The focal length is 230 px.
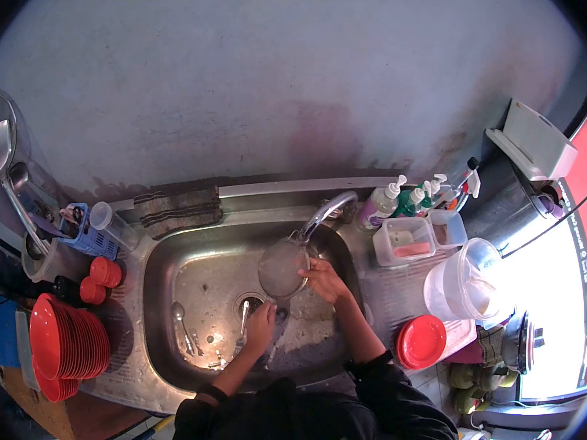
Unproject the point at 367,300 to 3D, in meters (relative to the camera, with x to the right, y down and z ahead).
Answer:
(0.188, 0.202, 0.526)

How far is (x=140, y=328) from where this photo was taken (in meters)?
0.415

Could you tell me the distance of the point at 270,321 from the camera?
460mm

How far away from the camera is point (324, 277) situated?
1.384ft

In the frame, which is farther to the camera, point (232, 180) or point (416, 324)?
point (232, 180)

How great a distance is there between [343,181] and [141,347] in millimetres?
662

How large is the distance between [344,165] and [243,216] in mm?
338

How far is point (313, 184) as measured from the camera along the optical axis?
0.556 meters

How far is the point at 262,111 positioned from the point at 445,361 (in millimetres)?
1571

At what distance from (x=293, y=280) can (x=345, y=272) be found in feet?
0.716

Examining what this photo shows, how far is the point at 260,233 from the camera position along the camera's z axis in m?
0.672

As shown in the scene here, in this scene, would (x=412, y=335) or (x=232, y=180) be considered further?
(x=232, y=180)

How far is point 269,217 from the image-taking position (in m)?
0.596

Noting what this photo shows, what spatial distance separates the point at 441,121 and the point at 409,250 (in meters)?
0.401

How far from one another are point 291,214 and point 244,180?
17.1 centimetres

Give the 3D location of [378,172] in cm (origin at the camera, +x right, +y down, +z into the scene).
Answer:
(28.7, -16.2, 70.9)

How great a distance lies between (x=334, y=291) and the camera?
1.372 ft

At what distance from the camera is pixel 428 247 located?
0.491 metres

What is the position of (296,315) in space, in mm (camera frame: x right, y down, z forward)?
(9, 281, 622)

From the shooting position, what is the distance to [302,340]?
58.8 centimetres
